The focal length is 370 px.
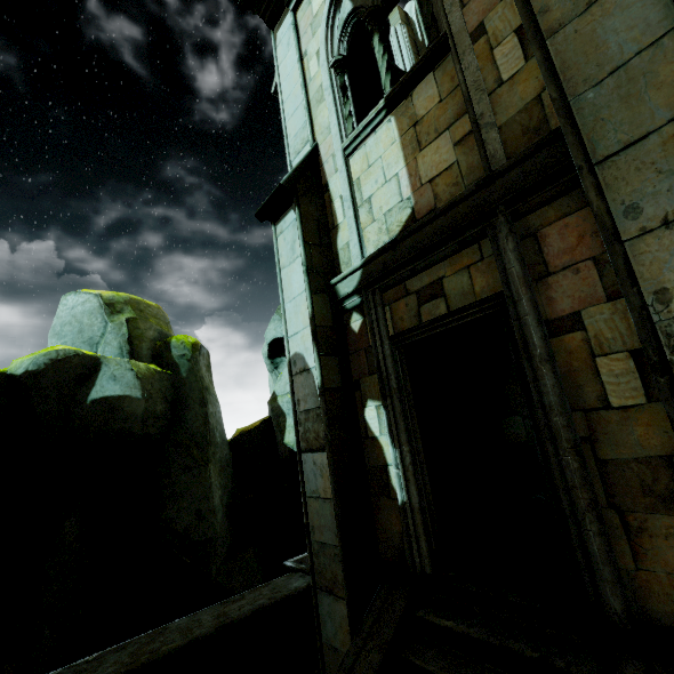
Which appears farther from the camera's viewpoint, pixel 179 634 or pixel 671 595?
pixel 179 634

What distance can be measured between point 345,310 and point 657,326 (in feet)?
11.6

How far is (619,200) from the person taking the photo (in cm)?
227

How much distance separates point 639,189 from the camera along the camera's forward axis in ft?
7.20

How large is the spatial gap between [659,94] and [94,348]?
30.7 feet

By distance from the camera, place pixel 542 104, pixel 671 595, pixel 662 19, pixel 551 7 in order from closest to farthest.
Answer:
pixel 662 19, pixel 671 595, pixel 551 7, pixel 542 104

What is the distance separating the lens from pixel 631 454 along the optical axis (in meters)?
2.60

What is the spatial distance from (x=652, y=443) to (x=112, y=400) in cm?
759

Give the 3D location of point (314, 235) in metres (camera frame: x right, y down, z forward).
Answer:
(-0.33, -1.51, 5.43)

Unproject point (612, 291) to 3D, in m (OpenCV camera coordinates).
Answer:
(2.09, -0.34, 2.72)

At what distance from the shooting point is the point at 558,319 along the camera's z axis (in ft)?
9.89

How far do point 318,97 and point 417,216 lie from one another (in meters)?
3.41

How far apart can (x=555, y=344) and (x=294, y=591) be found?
4.62 m

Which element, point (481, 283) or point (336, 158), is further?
point (336, 158)

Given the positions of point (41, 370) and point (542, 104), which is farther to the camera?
point (41, 370)

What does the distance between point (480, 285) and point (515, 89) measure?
1.84 meters

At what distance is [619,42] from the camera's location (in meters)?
2.30

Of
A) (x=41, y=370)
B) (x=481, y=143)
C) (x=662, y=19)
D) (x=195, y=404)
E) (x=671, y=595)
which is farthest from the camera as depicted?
(x=195, y=404)

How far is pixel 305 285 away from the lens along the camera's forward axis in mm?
5125

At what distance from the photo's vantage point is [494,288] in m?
3.48

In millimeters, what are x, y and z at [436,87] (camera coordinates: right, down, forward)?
(1144, -2852, 4106)

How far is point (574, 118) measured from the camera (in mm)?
2486

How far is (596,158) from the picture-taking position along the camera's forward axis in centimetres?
238
